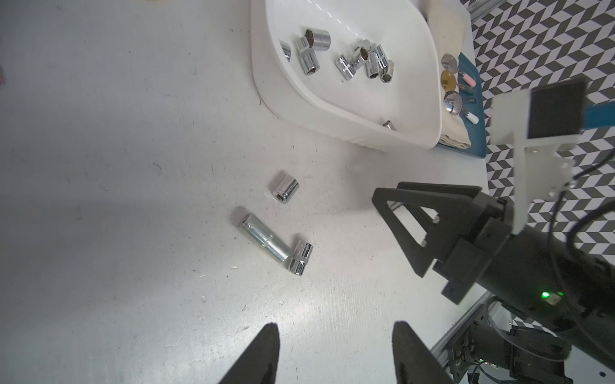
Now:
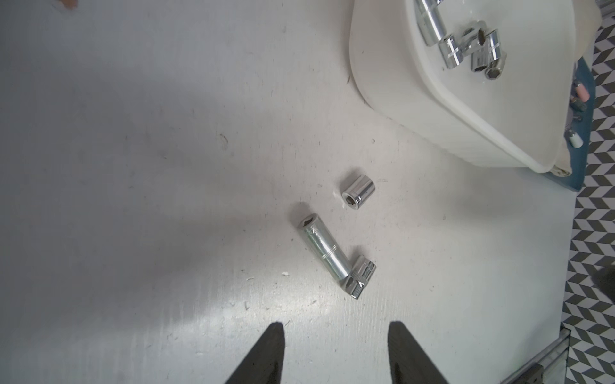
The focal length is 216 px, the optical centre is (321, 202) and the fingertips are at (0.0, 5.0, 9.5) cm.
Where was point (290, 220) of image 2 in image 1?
[230, 222]
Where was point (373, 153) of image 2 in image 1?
[294, 156]
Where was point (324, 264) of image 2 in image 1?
[266, 252]
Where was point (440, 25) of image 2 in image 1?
[329, 50]
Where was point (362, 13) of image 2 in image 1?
[256, 52]
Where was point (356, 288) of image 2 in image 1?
[298, 266]
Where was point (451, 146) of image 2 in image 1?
[359, 140]
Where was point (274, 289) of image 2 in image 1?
[226, 281]
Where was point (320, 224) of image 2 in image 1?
[255, 220]
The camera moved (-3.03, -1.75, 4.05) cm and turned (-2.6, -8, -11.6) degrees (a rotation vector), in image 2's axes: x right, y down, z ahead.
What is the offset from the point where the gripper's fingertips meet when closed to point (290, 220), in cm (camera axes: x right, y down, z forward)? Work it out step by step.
Same point in image 1: (230, 222)
Lens distortion: small
With the camera's turn undone = (230, 222) rotated by (2.6, 8, 11.6) degrees = (263, 197)
Parallax in x = 263 - 290 = -27 px
Pixels from centre = 263 - 321 = -58 px
Depth = (focal length * move right - pixels from centre * move ahead) / parallax = (216 * (-3.03) - (-58) * 4.05) / (-27) = (-654.48 - (-234.9)) / (-27) = -419.58 / (-27) = 15.5 cm
Right of the camera = (x - centre x) * depth / focal length = (290 - 321) * 15.5 / 216 = -2.2 cm
Down from the camera = (y - centre y) * depth / focal length = (220 - 202) * 15.5 / 216 = 1.3 cm
From the fingertips = (right, down, depth) - fingertips = (-2.2, 1.3, 15.5) - (0.0, 5.0, 9.5) = (-2.2, -3.7, 6.0) cm
Would closing now pinch that exact spot? no
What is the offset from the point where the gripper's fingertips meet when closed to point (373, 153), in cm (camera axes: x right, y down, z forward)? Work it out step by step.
Same point in image 1: (294, 156)
Lens distortion: small
With the camera's turn undone = (294, 156) rotated by (2.6, 8, 11.6) degrees = (335, 144)
Parallax in x = 335 - 373 = -38 px
Pixels from centre = 335 - 321 = 14 px
Depth = (focal length * move right - pixels from centre * move ahead) / parallax = (216 * (-3.03) - 14 * 4.05) / (-38) = (-654.48 - 56.7) / (-38) = -711.18 / (-38) = 18.7 cm
Right of the camera ~ 4.5 cm
Down from the camera ~ -4.0 cm
From the fingertips = (right, down, depth) - fingertips = (4.5, -4.0, 18.7) - (0.0, 5.0, 9.5) = (4.5, -9.0, 9.2) cm
Would closing now pinch that exact spot? no
